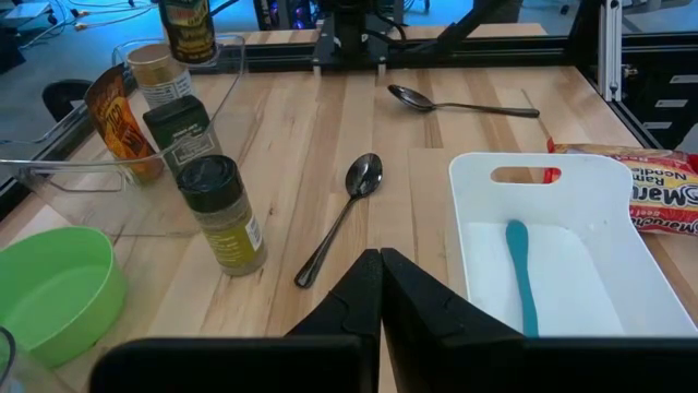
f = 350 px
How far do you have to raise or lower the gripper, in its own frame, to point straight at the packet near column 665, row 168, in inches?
1.0 inches down.
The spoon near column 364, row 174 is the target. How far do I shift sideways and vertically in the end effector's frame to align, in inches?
0.1 inches right, then 1.9 inches down.
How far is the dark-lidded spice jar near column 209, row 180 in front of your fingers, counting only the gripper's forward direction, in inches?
5.7 inches.
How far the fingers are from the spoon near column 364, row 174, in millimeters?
273 millimeters.
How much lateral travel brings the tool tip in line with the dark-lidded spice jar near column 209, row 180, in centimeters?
11.2 centimeters left.
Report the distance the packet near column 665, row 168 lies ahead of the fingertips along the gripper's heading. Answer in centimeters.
20.8 centimeters.
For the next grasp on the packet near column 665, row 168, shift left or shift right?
Right.
